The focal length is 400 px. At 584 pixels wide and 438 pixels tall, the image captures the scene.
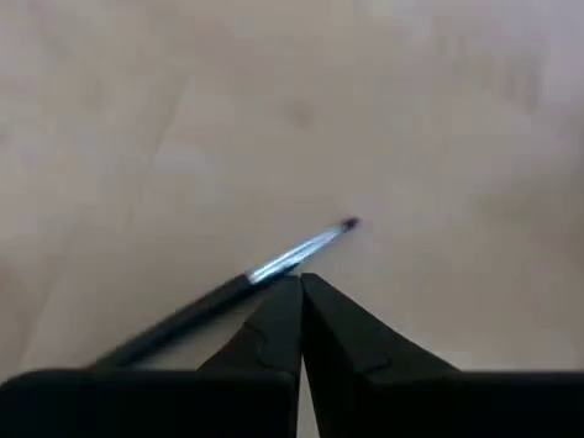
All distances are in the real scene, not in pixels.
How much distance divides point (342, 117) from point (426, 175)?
40 millimetres

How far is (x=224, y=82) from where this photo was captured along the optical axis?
118mm

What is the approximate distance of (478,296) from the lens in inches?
5.95

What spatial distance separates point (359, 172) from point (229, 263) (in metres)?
0.057

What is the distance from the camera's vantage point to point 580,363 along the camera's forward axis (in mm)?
164

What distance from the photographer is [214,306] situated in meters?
0.104

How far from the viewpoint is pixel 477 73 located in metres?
0.180

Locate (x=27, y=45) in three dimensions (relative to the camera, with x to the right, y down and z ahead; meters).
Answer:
(-0.065, -0.043, 0.093)

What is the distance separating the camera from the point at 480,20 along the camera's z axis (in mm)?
189

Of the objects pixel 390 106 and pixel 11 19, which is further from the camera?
pixel 390 106

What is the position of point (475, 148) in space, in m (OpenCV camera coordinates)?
(0.074, -0.028, 0.169)

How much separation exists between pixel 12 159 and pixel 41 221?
0.62 inches

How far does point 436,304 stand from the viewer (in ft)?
0.463

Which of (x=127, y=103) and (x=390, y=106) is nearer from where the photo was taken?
(x=127, y=103)

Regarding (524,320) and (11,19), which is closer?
(11,19)

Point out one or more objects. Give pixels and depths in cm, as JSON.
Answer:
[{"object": "thin dark brush", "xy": [231, 290], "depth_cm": 10.7}]

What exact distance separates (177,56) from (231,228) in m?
0.052

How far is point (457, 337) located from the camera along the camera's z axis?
0.465 ft
